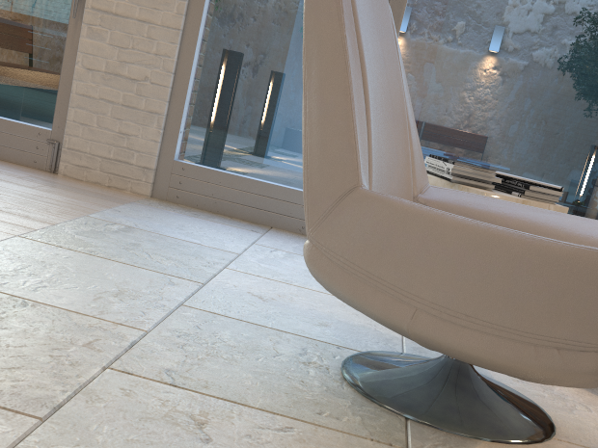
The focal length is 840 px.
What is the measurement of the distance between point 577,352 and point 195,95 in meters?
3.28

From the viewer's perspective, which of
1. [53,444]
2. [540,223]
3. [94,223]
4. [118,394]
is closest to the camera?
[53,444]

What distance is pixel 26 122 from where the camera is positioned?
472 cm

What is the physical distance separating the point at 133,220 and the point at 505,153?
1.95 meters

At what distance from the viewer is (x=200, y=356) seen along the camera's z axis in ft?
6.89

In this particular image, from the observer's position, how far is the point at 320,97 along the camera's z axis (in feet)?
6.80

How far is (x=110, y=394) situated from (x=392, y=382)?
77cm

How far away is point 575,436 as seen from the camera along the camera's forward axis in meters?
2.19

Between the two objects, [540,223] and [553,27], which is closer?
[540,223]

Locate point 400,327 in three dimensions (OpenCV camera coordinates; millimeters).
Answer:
(221, 226, 1835)

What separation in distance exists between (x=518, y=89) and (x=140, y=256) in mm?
2294

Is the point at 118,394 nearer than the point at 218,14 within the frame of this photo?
Yes

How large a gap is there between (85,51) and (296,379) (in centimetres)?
299

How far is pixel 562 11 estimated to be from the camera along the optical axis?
4373mm

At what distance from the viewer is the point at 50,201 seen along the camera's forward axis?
3.77 m

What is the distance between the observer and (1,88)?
472 cm

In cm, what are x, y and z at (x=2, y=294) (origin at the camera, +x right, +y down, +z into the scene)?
(-80, 19, 222)

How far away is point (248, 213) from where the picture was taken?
15.0 feet

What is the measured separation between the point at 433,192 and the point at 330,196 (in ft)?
2.04

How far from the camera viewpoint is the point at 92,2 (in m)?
4.51

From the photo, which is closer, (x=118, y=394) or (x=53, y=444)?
(x=53, y=444)

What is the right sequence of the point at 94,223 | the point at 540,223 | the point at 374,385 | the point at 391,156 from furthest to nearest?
the point at 94,223
the point at 540,223
the point at 391,156
the point at 374,385

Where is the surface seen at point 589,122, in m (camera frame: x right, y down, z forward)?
(1.45, -0.49, 4.41)
